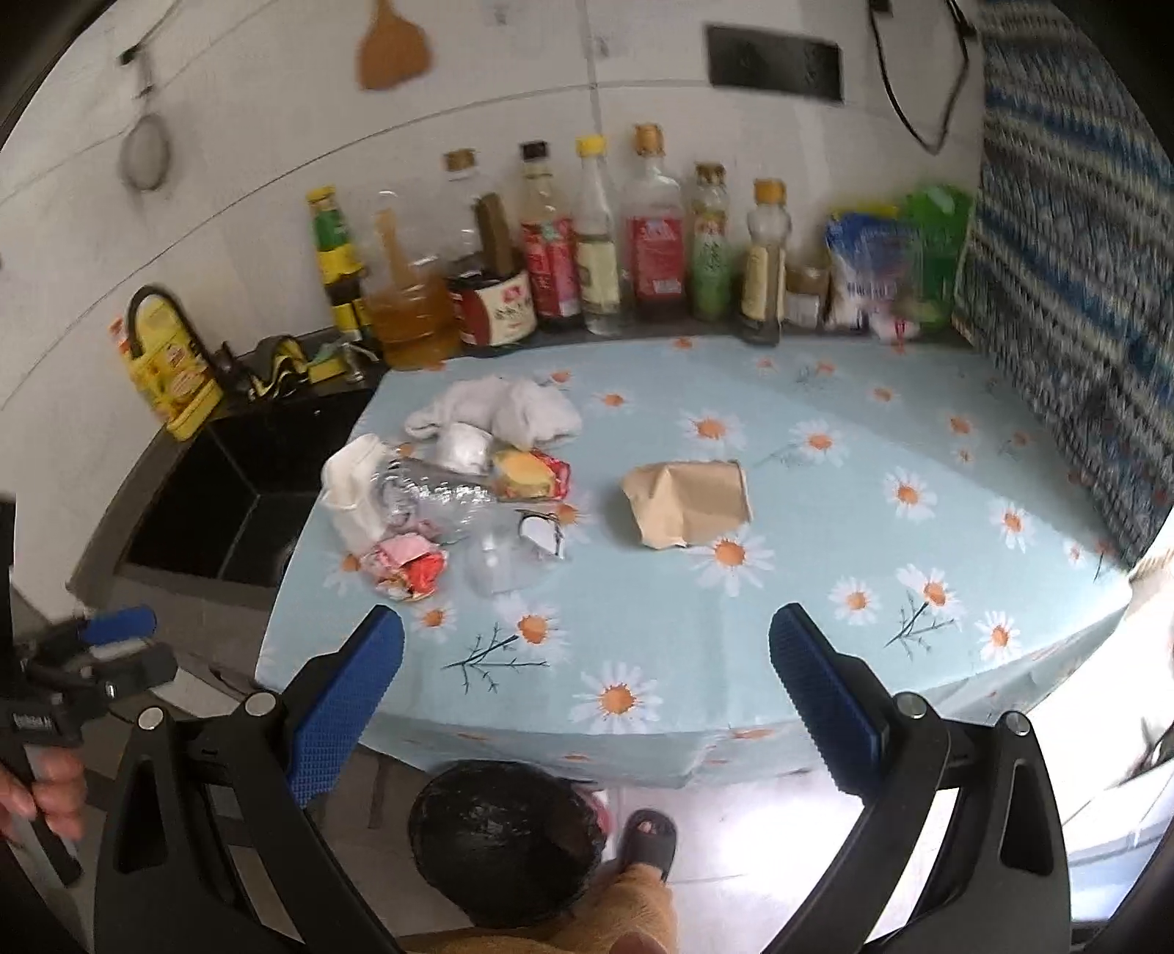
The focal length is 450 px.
### What's the grasp width for the crushed brown paper cup at <682, 501>, in cm? Leave out the unit.
7.6

